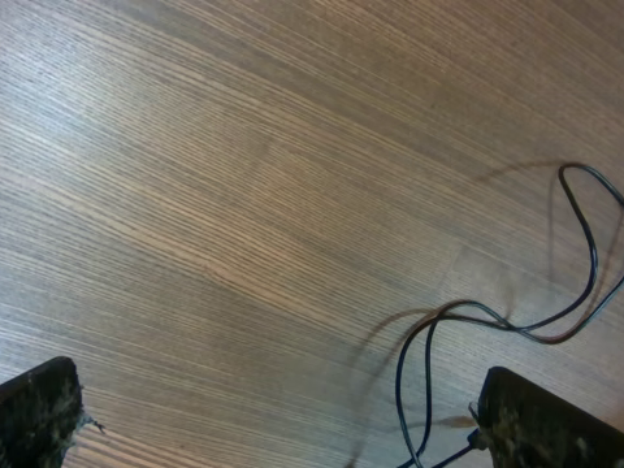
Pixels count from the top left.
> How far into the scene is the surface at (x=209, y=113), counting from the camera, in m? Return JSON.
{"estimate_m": 0.260}
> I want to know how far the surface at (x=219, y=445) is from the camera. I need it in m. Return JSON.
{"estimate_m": 0.293}
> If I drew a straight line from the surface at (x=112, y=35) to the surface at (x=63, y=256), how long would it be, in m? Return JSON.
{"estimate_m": 0.135}
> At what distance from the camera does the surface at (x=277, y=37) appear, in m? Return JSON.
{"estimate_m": 0.265}
